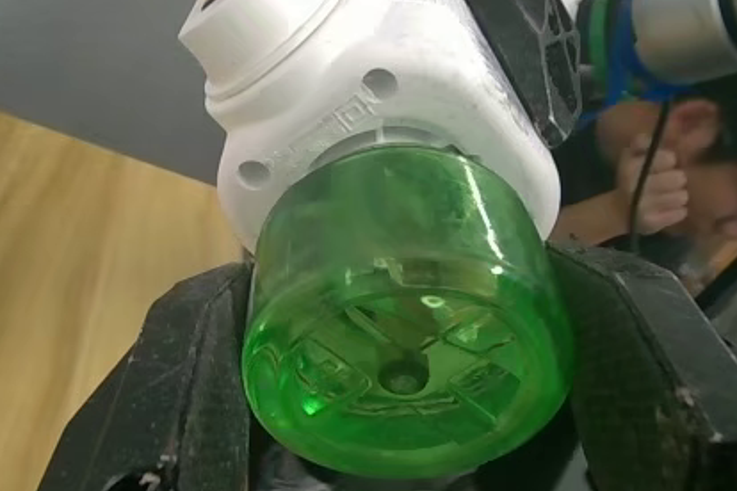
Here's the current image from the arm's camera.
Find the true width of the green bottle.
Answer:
About 3.9 cm.
